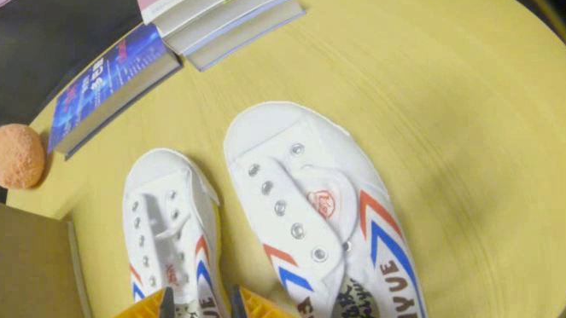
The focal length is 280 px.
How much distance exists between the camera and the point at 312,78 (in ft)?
0.856

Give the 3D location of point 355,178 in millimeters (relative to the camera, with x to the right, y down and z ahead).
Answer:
(44, 12, 166)

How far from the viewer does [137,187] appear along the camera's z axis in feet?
0.715

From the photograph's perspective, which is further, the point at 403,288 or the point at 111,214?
the point at 111,214

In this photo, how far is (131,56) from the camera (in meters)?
0.342

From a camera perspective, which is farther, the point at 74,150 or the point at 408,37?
the point at 74,150

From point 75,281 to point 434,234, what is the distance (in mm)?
371

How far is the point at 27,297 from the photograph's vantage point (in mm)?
153

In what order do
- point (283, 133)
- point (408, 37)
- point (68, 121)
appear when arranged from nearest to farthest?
point (283, 133), point (408, 37), point (68, 121)

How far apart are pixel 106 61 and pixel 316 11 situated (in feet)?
1.126

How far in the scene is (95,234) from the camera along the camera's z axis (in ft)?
0.874

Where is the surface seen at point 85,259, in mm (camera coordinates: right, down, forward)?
(-232, 139, 254)

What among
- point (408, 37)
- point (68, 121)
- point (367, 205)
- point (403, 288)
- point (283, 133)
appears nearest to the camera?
point (403, 288)

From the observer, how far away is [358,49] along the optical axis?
0.259m

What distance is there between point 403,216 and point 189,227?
15.4 cm

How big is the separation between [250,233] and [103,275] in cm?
18.8

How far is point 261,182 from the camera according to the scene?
178 mm

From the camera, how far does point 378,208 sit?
0.505 ft

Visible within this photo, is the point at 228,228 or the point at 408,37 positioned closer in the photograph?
the point at 228,228

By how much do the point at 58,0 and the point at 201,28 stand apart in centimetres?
50.9

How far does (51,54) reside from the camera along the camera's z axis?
0.507m

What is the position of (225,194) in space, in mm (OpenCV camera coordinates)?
(-49, 35, 236)

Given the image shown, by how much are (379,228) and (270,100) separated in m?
0.172
